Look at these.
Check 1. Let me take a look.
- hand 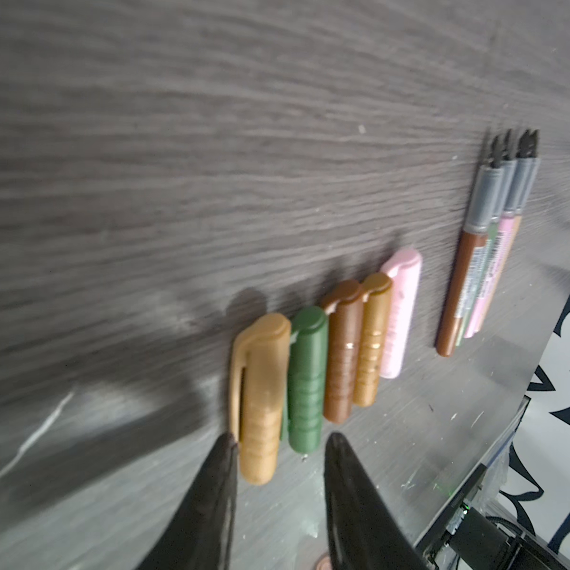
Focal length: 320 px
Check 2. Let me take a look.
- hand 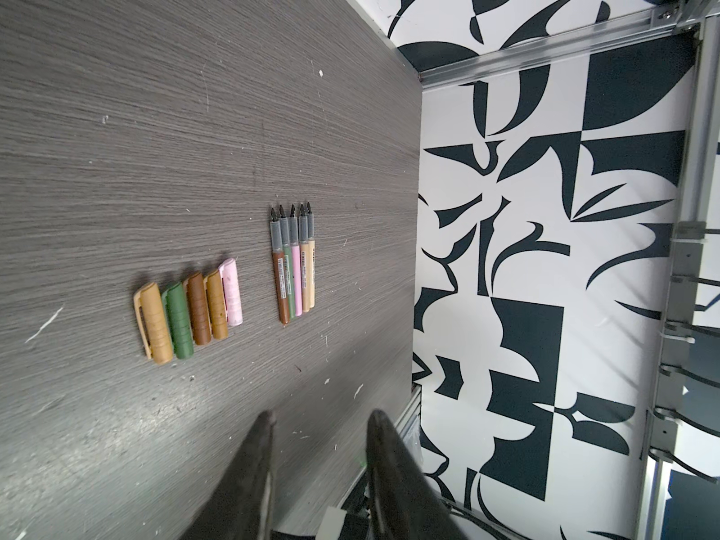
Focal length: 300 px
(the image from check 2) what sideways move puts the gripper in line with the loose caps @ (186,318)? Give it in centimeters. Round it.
10 cm to the left
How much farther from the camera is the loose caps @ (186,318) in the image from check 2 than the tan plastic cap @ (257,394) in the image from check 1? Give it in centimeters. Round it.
14 cm
